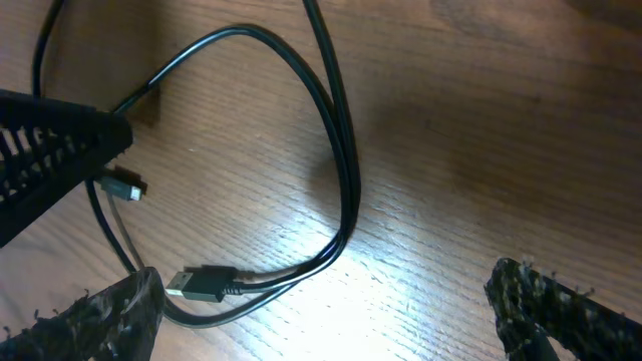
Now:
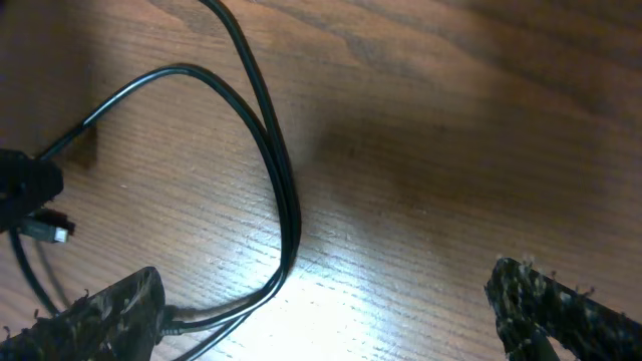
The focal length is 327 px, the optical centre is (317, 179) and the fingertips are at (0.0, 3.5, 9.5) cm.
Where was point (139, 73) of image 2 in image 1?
[203, 35]
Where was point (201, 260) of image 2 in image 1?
[263, 227]
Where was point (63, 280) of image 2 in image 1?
[135, 234]
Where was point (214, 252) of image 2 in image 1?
[276, 220]
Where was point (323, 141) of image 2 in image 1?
[395, 111]
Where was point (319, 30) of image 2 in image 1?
out of view
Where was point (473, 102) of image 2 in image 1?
[579, 69]
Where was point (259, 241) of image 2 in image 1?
[321, 212]
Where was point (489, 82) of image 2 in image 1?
[602, 43]
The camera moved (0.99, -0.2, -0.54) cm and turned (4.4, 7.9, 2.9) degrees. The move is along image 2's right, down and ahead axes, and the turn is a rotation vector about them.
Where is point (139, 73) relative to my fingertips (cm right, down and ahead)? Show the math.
Match in image 1: (203, 35)
Lens distortion: small
Corrected for the turn = (203, 35) rotated by (-4.4, -7.9, -2.9) degrees = (147, 64)
Shift in y = 64 - 73 = -9 px, too small to triangulate
Depth ≈ 16.2 cm
Right of the camera = (x - centre x) × depth / focal length = (139 - 317) × 16.2 / 327 = -8.8 cm
Down from the camera = (y - centre y) × depth / focal length = (73 - 179) × 16.2 / 327 = -5.3 cm
From the fingertips = (right, down, depth) - fingertips = (-8.8, -5.3, 16.2) - (0.0, 3.5, 9.5) = (-8.8, -8.8, 6.7) cm
If I closed now, would that point be between the fingertips? no
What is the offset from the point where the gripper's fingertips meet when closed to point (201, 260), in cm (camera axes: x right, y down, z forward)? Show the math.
Match in image 1: (263, 227)
Lens distortion: small, but the parallax is too slight for a reliable depth
Depth ≈ 15.8 cm
Right of the camera = (x - centre x) × depth / focal length = (201 - 317) × 15.8 / 327 = -5.6 cm
Down from the camera = (y - centre y) × depth / focal length = (260 - 179) × 15.8 / 327 = 3.9 cm
From the fingertips = (right, down, depth) - fingertips = (-5.6, 3.9, 15.8) - (0.0, 3.5, 9.5) = (-5.6, 0.4, 6.3) cm
If I closed now, would that point be between the fingertips? no
